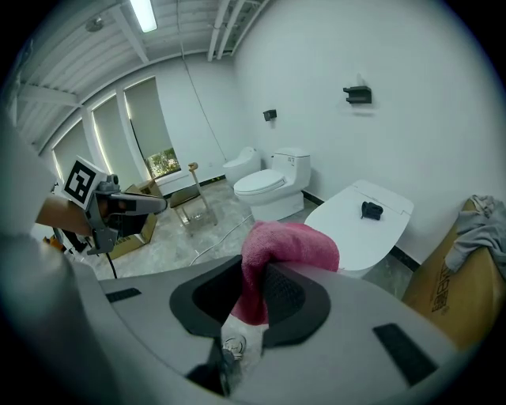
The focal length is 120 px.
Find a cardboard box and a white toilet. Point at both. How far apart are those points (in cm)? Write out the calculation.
Cardboard box: at (146, 232), depth ≈ 120.3 cm
White toilet: at (247, 164), depth ≈ 183.9 cm
Offset in the image plane ≈ 160.4 cm
Depth offset = 183.9 - 120.3 = 63.6 cm
Distance = √(offset in the image plane² + depth offset²) = √(160.4² + 63.6²) = 172.5 cm
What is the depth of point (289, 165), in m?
1.037
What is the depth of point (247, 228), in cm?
120.3
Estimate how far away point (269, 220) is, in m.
1.210
